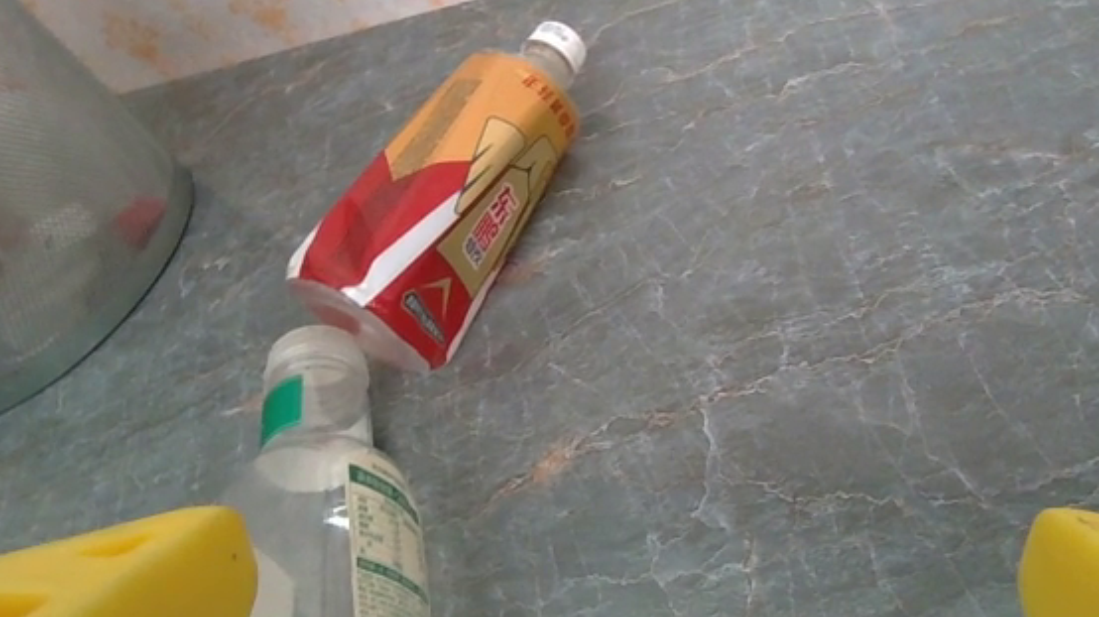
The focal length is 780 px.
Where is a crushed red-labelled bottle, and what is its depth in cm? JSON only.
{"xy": [399, 264], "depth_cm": 30.0}
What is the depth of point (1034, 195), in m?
0.288
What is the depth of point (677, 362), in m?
0.299
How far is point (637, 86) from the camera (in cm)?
41.4
